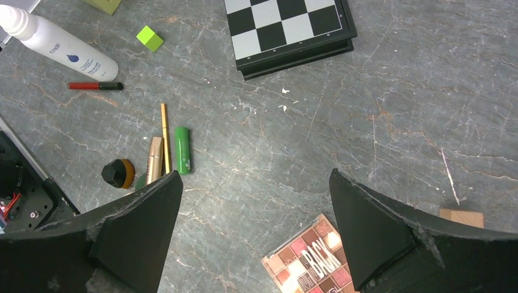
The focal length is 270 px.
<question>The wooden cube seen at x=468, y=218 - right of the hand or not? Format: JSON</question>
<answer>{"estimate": true}</answer>
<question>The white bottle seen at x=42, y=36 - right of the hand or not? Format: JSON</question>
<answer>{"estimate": false}</answer>
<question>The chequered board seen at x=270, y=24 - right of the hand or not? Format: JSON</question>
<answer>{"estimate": true}</answer>
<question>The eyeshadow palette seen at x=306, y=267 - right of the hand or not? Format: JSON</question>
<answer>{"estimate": true}</answer>
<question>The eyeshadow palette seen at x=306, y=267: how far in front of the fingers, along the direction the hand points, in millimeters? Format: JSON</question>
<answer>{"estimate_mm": 9}</answer>
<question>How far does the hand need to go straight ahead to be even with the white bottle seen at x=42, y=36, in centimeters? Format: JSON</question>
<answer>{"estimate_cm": 22.9}</answer>
